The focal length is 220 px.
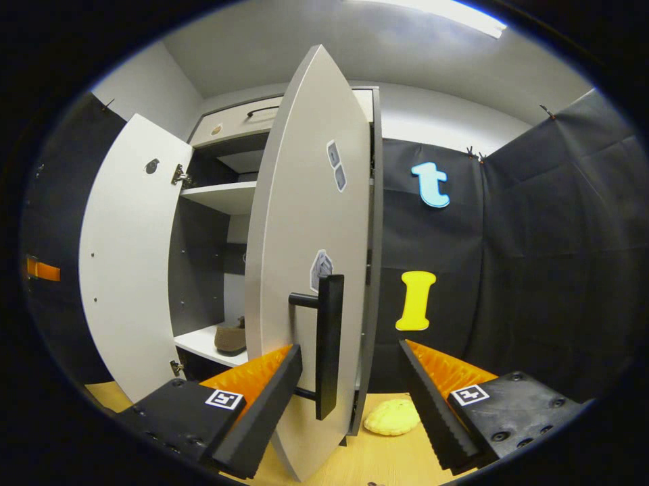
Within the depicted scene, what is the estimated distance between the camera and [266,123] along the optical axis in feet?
1.421

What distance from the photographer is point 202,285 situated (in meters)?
0.586

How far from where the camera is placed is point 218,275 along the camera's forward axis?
671 mm

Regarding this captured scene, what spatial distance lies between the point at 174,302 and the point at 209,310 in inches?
6.63

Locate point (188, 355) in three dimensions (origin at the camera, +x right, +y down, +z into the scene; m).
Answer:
(-0.411, 0.366, 0.457)

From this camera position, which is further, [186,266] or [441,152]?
[441,152]

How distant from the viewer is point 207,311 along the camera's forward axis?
596 mm

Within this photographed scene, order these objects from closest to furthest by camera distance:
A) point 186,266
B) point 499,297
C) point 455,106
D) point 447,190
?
point 186,266 → point 499,297 → point 447,190 → point 455,106

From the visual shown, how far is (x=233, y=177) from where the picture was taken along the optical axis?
2.357 feet

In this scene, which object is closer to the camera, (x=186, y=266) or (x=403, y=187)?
(x=186, y=266)

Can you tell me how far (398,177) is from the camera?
97.0cm

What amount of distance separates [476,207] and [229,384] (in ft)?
3.889

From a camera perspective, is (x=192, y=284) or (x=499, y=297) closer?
(x=192, y=284)

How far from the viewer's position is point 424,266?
0.880 m

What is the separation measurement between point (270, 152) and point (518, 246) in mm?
1049

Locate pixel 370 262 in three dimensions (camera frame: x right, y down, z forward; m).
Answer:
(0.073, 0.035, 0.335)

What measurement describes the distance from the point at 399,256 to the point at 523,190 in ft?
2.427

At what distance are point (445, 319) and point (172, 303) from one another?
3.463 ft

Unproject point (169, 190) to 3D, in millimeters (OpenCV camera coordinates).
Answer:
(-400, -153, 430)

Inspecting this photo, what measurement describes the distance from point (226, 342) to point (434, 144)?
55.26 inches

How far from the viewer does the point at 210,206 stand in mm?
610

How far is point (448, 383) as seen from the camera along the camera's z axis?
0.225 ft

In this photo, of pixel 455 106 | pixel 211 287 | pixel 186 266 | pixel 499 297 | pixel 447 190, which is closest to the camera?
pixel 186 266
